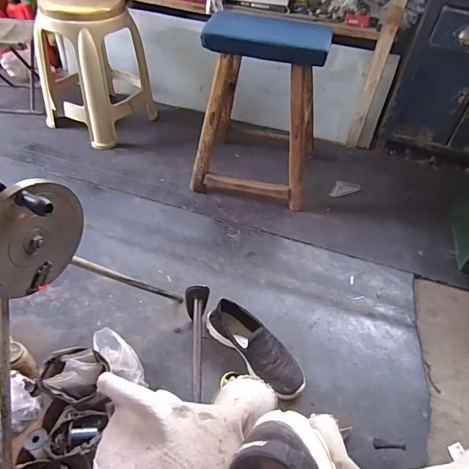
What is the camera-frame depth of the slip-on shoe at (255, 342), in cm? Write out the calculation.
Opposite edges: (214, 308), (300, 392)
Actual span parallel to the image plane ≈ 27.6 cm
Span in pixels = sqrt((300 - 214)^2 + (392 - 308)^2) = 120 px
Focal length ≈ 390 px
Distance from the camera = focal length * actual span / span in pixels = 390 * 27.6 / 120 = 89.7 cm
